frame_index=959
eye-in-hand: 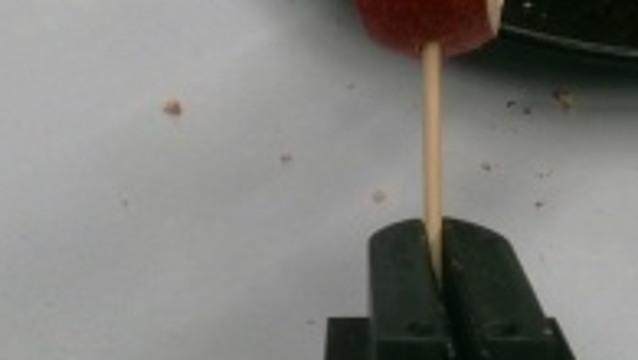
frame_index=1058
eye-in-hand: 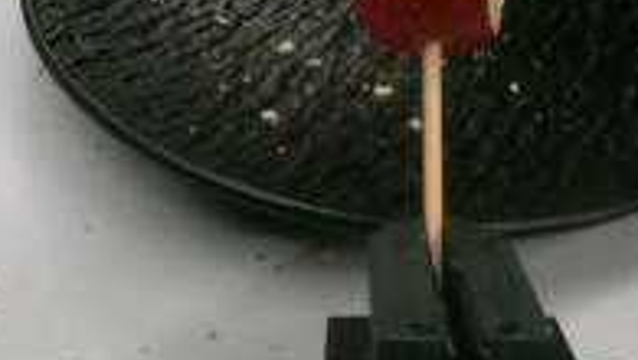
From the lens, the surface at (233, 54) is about 190mm away.
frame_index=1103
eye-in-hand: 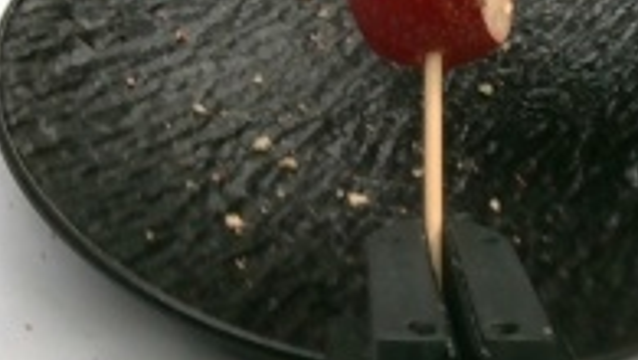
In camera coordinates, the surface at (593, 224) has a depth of 175mm.
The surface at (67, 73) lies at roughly 185mm from the camera.
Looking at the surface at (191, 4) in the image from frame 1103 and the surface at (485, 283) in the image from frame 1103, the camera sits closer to the surface at (485, 283) in the image from frame 1103.
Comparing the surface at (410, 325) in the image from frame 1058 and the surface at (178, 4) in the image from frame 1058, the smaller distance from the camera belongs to the surface at (410, 325) in the image from frame 1058.
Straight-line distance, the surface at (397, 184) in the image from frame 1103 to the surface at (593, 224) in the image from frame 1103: 51mm.
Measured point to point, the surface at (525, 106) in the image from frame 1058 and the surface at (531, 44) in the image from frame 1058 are 30mm apart.
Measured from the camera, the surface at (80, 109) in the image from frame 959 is 180mm away.
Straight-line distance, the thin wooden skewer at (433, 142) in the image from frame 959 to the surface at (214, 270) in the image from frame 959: 67mm.
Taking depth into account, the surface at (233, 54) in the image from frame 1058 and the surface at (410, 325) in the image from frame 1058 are 127mm apart.
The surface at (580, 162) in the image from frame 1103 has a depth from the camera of 196mm.
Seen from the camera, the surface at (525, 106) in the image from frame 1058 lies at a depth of 183mm.
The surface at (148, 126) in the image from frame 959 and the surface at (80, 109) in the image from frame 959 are 18mm apart.
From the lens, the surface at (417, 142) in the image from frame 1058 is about 169mm away.
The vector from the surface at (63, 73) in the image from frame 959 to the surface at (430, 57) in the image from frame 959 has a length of 121mm.
